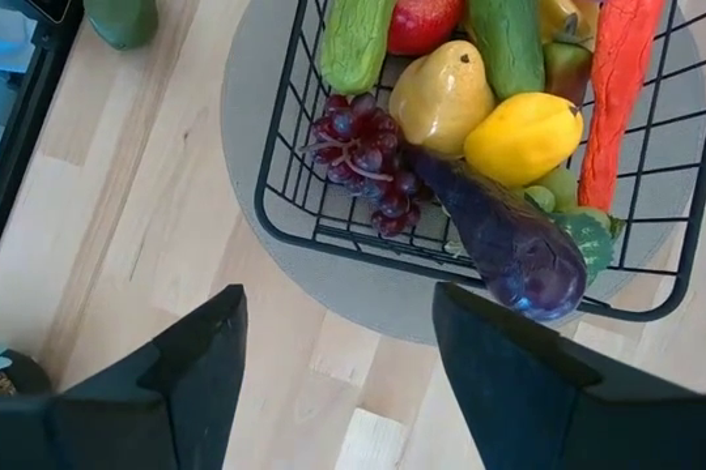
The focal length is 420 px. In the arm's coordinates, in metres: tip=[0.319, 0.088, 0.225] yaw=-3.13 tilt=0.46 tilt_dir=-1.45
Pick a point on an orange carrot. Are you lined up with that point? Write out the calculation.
Orange carrot: pixel (617, 28)
Spot straight below the gripper: (321, 283)
Offset right in the image ≈ 0.177 m
Offset up in the image ≈ 0.154 m
Image right, in the arm's axes = (cos(yaw), sin(yaw)) = (cos(-3.13), sin(-3.13)) = (-1.000, -0.012)
Image up, in the arm's axes = (-sin(yaw), cos(yaw)) = (0.012, -1.000)
Move = offset right · image right + offset up · image up = 0.177 · (-1.000, -0.012) + 0.154 · (0.012, -1.000) = (-0.175, -0.156) m
Goal = tip + move = (0.319, 0.088) + (-0.175, -0.156) = (0.144, -0.068) m
Length of the move = √((-0.175)² + (-0.156)²) = 0.234 m
Lined up (within 0.02 m)? 0.234 ≥ 0.02, so no
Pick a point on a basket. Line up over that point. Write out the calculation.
Basket: pixel (313, 216)
Spot straight below the gripper: (321, 283)
Offset right in the image ≈ -0.006 m
Offset up in the image ≈ 0.055 m
Image right, in the arm's axes = (cos(yaw), sin(yaw)) = (cos(-3.13), sin(-3.13)) = (-1.000, -0.012)
Image up, in the arm's axes = (-sin(yaw), cos(yaw)) = (0.012, -1.000)
Move = offset right · image right + offset up · image up = -0.006 · (-1.000, -0.012) + 0.055 · (0.012, -1.000) = (0.007, -0.055) m
Goal = tip + move = (0.319, 0.088) + (0.007, -0.055) = (0.326, 0.033) m
Length of the move = √(0.007² + (-0.055)²) = 0.055 m
Lined up before the move (within 0.02 m)? 0.055 ≥ 0.02, so no
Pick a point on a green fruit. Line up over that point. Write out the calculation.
Green fruit: pixel (353, 54)
Spot straight below the gripper: (321, 283)
Offset right in the image ≈ 0.020 m
Offset up in the image ≈ 0.142 m
Image right, in the arm's axes = (cos(yaw), sin(yaw)) = (cos(-3.13), sin(-3.13)) = (-1.000, -0.012)
Image up, in the arm's axes = (-sin(yaw), cos(yaw)) = (0.012, -1.000)
Move = offset right · image right + offset up · image up = 0.020 · (-1.000, -0.012) + 0.142 · (0.012, -1.000) = (-0.018, -0.142) m
Goal = tip + move = (0.319, 0.088) + (-0.018, -0.142) = (0.301, -0.054) m
Length of the move = √((-0.018)² + (-0.142)²) = 0.143 m
Lined up before the move (within 0.02 m)? 0.143 ≥ 0.02, so no
